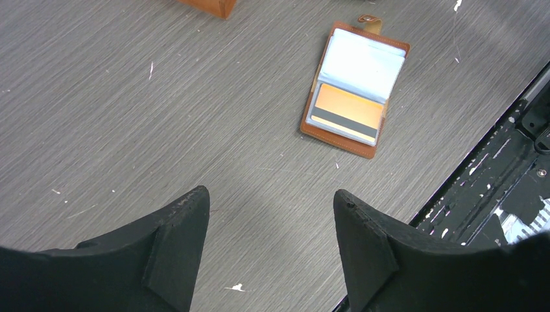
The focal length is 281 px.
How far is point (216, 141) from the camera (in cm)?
35.3
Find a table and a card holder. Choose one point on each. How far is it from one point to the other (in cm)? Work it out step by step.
Table: at (129, 97), depth: about 35.6 cm
Card holder: at (353, 87), depth: about 36.2 cm
Difference in the image plane: about 28.7 cm
Depth difference = 36.2 - 35.6 = 0.6 cm
Straight-line distance = sqrt(difference in the image plane^2 + depth difference^2) = sqrt(28.7^2 + 0.6^2) = 28.7 cm
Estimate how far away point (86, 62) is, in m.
0.360
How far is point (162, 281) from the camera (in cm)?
8.6
